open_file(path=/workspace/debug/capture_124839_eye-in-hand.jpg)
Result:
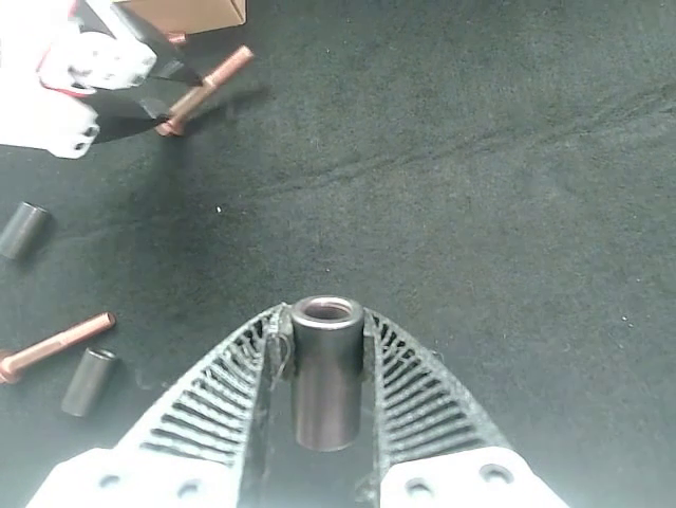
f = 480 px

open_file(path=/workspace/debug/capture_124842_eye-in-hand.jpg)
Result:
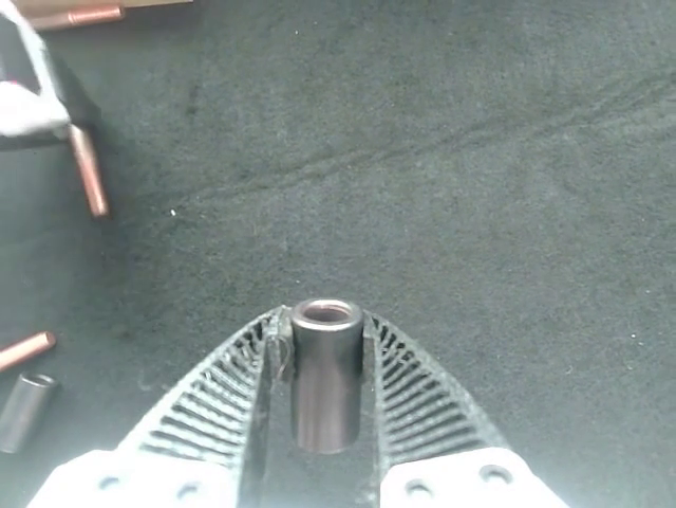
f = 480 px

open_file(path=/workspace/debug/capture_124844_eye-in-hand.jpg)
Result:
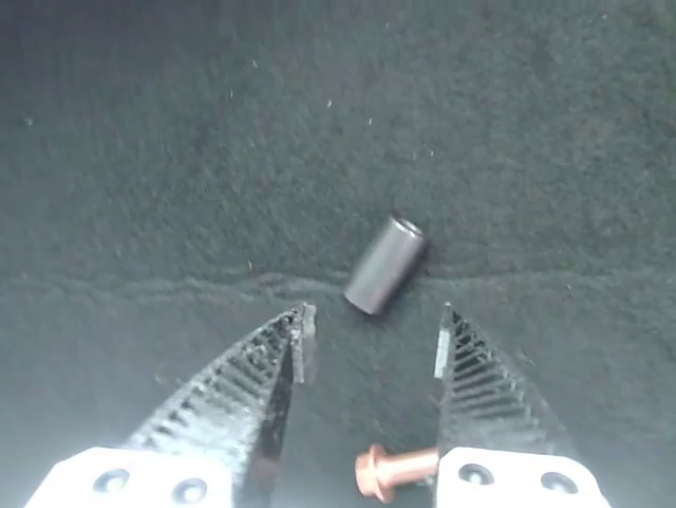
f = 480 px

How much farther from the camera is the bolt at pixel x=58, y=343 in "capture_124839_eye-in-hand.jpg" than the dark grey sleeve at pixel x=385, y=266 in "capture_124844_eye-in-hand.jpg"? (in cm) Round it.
9 cm.
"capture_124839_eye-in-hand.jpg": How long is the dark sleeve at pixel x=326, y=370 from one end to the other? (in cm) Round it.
4 cm.
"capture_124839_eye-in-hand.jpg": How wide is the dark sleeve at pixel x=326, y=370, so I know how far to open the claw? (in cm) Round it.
2 cm.
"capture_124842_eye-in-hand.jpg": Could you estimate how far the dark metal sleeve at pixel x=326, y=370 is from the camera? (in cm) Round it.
12 cm.
